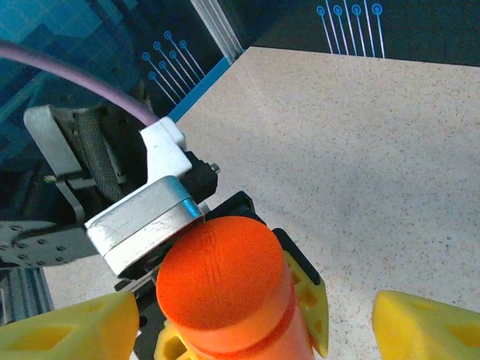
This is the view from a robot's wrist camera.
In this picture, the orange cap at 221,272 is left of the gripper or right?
The side of the gripper that the orange cap at 221,272 is on is the left.
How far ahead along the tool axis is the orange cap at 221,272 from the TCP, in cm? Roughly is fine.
The along-axis distance from the fingertips to the orange cap at 221,272 works out to 1 cm.
